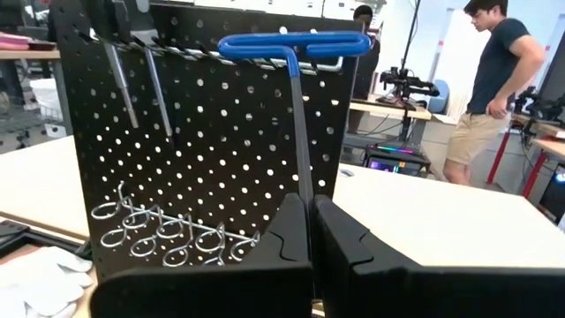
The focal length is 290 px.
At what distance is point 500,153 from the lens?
9.828ft

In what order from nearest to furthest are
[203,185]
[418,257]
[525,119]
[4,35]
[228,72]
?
[228,72]
[203,185]
[418,257]
[4,35]
[525,119]

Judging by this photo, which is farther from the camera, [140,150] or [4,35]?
[4,35]

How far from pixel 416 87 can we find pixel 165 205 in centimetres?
284.9

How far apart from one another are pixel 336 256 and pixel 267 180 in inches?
8.25

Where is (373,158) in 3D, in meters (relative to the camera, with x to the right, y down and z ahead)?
(0.642, -0.014, 2.113)

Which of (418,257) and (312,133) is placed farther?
(418,257)

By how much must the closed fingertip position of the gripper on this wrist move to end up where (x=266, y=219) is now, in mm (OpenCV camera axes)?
(-32, 42, 184)

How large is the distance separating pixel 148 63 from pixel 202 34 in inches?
2.41

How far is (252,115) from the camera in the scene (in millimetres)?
261

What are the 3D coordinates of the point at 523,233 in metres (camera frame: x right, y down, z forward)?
(0.656, 0.203, 0.786)

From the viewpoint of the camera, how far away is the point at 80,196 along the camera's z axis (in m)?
0.752

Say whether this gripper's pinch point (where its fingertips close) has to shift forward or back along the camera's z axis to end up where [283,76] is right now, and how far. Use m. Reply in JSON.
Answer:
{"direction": "forward", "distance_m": 0.135}

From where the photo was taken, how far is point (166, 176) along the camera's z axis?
1.012ft

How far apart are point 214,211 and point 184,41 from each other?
170 millimetres

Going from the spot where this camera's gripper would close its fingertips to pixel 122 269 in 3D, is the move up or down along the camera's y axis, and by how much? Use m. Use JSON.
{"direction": "down", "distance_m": 0.123}

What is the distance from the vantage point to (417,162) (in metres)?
2.128

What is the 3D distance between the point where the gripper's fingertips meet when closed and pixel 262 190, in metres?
0.177

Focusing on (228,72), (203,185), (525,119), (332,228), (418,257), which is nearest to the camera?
(332,228)

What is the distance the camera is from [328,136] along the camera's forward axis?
0.253 m

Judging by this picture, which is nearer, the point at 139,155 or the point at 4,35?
the point at 139,155

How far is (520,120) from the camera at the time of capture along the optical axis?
2.641 meters

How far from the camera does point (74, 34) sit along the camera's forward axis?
0.282m

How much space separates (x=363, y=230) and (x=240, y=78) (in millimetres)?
209

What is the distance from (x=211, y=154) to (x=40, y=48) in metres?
2.987

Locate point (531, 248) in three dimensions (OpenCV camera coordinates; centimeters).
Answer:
(62.2, 22.5, 72.1)

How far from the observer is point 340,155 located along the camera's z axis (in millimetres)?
258
